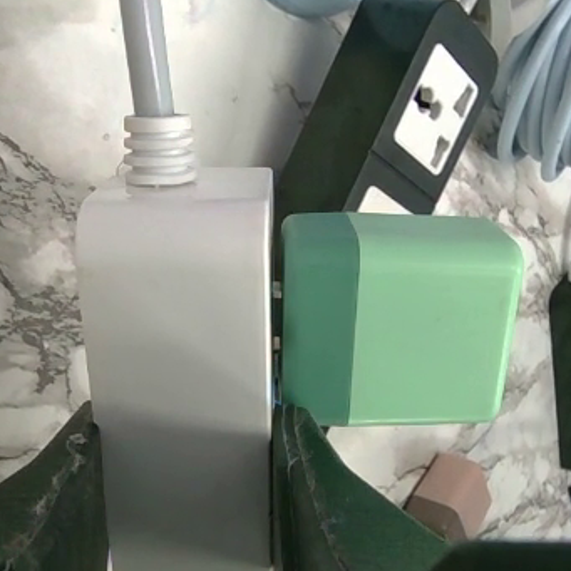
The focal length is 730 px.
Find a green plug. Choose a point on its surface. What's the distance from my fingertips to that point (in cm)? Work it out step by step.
Where the fingertips would meet: pixel (199, 420), depth ≈ 14.9 cm
Green plug: pixel (402, 282), depth ≈ 13.7 cm
Forward = object depth - fingertip depth = 13.7 - 14.9 = -1.2 cm
Right of the fingertips ≈ 3.9 cm
Down from the fingertips ≈ -2.7 cm
Straight-line distance = √(forward² + right² + down²) = √((-1.2)² + 3.9² + (-2.7)²) = 4.9 cm
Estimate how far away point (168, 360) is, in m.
0.120
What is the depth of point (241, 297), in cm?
11.6
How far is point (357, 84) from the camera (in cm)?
23.9
